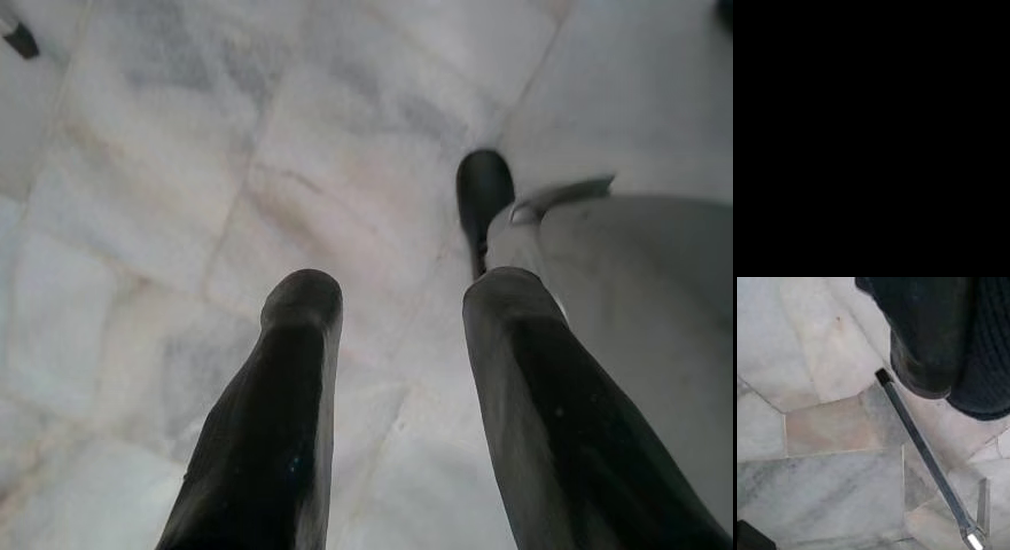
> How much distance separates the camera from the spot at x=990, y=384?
About 2.6 inches.
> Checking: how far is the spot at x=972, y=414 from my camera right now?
About 3.2 inches.
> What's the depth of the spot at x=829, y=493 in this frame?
About 41.0 inches from the camera.
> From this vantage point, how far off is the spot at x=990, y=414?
It's roughly 3.2 inches from the lens.
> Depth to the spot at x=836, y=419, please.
The spot at x=836, y=419 sits about 37.7 inches away.
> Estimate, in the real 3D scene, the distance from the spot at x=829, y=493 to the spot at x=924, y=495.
approx 9.3 inches
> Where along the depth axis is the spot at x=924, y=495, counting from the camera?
Close to 43.4 inches.
